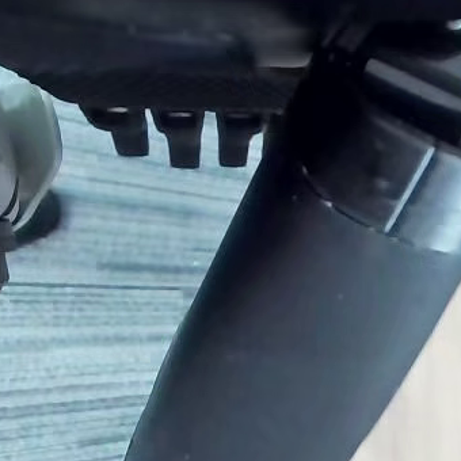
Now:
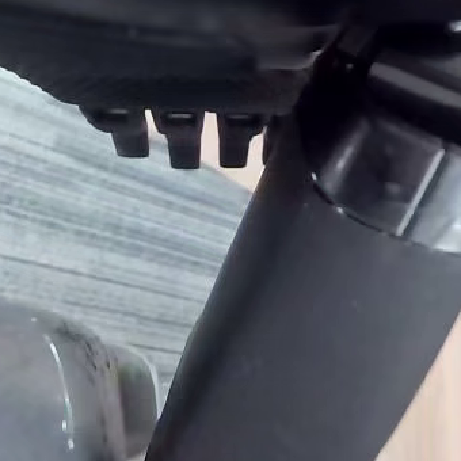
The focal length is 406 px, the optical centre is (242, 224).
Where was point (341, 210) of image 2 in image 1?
moved
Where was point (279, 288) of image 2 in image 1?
moved
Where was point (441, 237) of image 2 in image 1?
moved
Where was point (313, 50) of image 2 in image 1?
on the gripper
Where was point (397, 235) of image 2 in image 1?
moved
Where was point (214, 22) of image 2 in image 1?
on the gripper
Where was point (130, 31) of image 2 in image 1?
on the gripper
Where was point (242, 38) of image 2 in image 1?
on the gripper
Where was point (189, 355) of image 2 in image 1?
on the gripper
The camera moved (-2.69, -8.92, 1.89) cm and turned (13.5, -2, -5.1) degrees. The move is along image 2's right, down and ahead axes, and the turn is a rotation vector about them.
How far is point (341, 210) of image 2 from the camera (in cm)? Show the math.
Same point in image 1: it moved, so can't triangulate
Depth ≈ 5.0 cm
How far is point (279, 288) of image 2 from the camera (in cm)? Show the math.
Same point in image 1: it moved, so can't triangulate
Depth ≈ 5.4 cm
